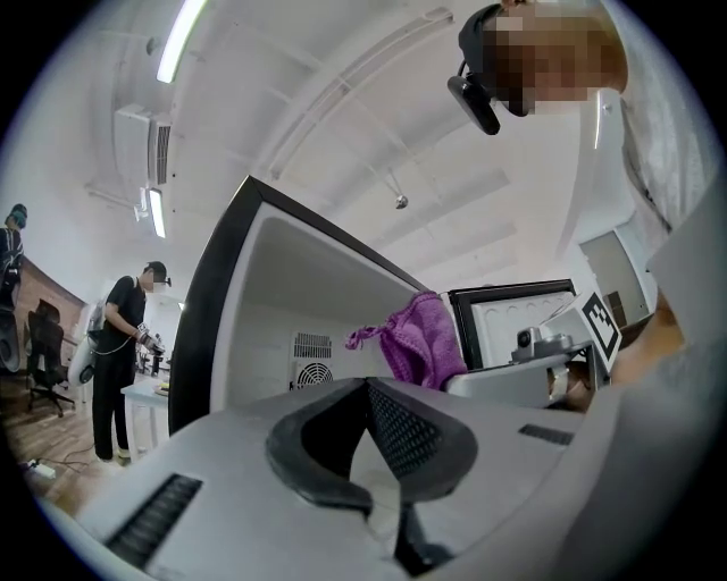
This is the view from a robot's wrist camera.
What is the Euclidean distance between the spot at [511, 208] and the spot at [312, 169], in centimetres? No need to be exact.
378 cm.
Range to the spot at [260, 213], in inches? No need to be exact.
5 in.
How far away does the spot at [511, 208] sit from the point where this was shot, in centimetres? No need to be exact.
264 cm.
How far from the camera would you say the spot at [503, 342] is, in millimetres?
311 mm.
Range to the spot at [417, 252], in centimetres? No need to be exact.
385 cm.
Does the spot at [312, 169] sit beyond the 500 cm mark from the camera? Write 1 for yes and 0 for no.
0
